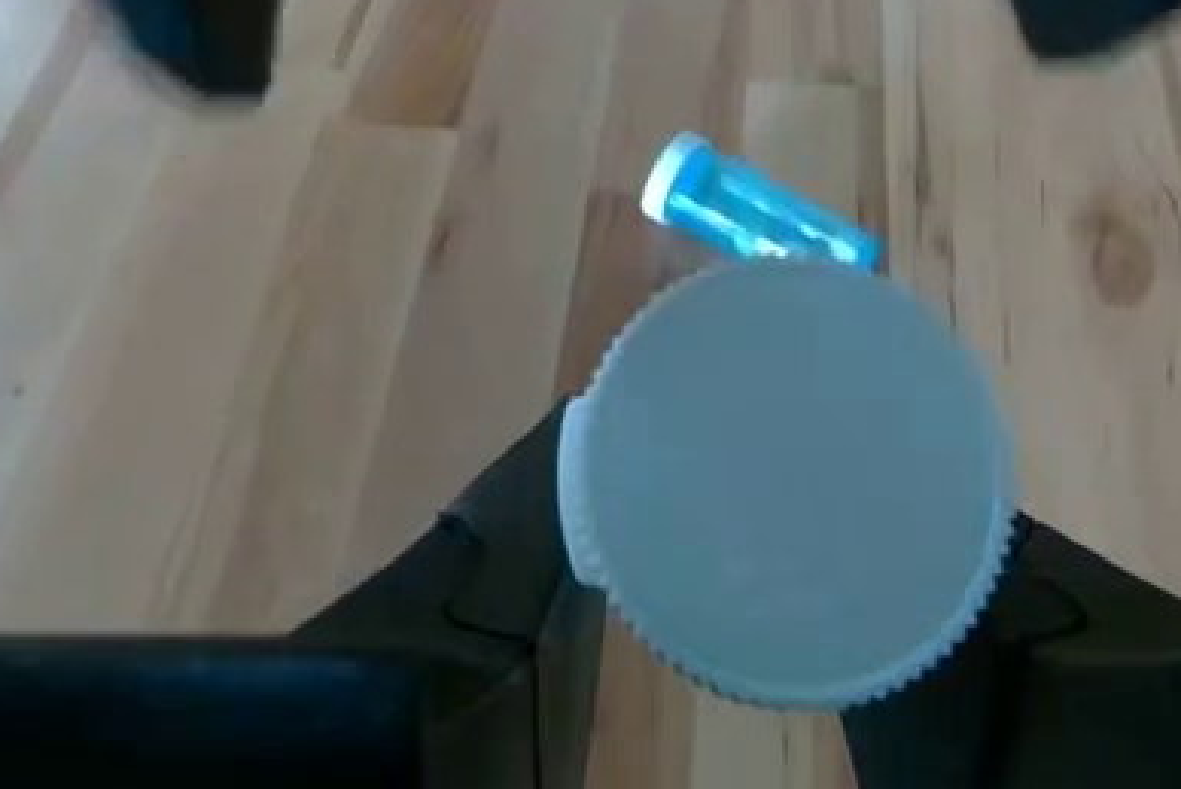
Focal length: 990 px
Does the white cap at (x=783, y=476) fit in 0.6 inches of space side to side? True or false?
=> false
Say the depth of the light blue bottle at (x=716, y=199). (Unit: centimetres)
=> Depth: 27.2 centimetres.
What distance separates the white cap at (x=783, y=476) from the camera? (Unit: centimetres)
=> I'd estimate 6.1 centimetres.
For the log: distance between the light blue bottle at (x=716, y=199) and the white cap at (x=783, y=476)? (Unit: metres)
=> Roughly 0.214 metres in a straight line.
